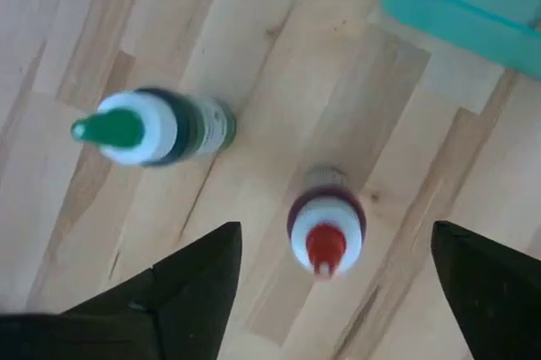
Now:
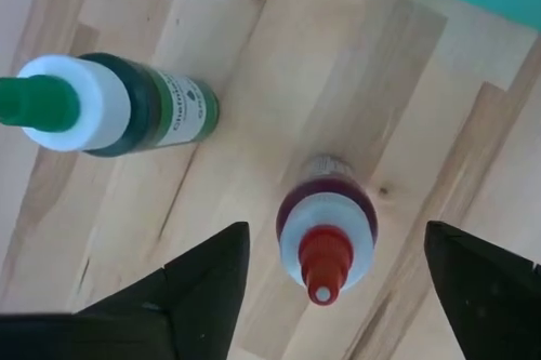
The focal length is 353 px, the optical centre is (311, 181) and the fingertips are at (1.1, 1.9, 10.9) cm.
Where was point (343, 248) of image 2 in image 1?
[339, 242]
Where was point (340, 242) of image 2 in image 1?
[337, 238]
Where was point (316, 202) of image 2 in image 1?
[319, 205]
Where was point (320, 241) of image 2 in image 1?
[322, 236]
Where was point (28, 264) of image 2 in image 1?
[66, 254]
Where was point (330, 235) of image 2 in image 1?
[329, 232]
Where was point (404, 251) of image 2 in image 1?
[391, 249]
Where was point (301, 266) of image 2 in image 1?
[308, 254]
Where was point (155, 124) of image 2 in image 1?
[192, 143]
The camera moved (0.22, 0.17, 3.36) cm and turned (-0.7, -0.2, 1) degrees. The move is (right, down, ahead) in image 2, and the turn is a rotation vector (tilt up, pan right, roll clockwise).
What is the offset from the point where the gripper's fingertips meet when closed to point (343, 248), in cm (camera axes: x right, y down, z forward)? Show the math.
In image 1: (339, 242)
Lens distortion: small, but the parallax is too slight for a reliable depth
Depth ≈ 9.2 cm
Right of the camera = (x − centre x) × depth ÷ focal length = (343 − 311) × 9.2 ÷ 353 = 0.8 cm
Down from the camera = (y − centre y) × depth ÷ focal length = (248 − 181) × 9.2 ÷ 353 = 1.7 cm
Offset = (right, down, depth) − fingertips = (0.8, 1.7, 9.2) − (1.1, 1.9, 10.9) = (-0.3, -0.2, -1.7) cm
Would the fingertips close on that exact spot? yes
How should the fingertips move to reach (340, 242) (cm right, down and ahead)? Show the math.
In image 1: (337, 238)
Lens distortion: small
Corrected for the turn = (337, 238) rotated by (0.7, 0.2, -1) degrees = (339, 233)
Shift in y = 233 − 242 = -9 px, too small to triangulate
Depth ≈ 9.3 cm
Right of the camera = (x − centre x) × depth ÷ focal length = (340 − 311) × 9.3 ÷ 353 = 0.8 cm
Down from the camera = (y − centre y) × depth ÷ focal length = (242 − 181) × 9.3 ÷ 353 = 1.6 cm
Offset = (right, down, depth) − fingertips = (0.8, 1.6, 9.3) − (1.1, 1.9, 10.9) = (-0.3, -0.3, -1.6) cm
Would the fingertips close on that exact spot? yes
